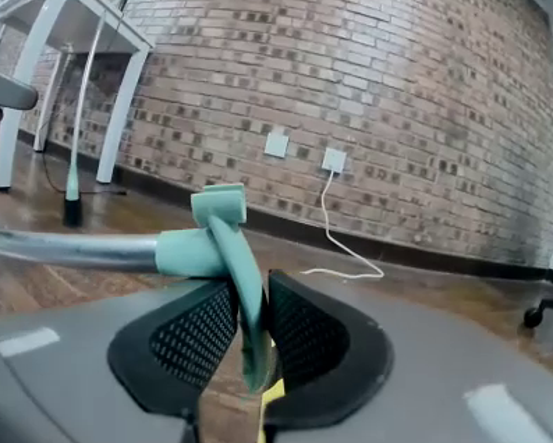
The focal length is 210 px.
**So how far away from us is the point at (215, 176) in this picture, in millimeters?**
873 mm

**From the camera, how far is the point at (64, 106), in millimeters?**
779 mm

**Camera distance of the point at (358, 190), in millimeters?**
881 mm

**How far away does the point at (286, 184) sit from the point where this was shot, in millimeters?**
878 mm

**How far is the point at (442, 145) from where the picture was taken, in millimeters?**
830 mm

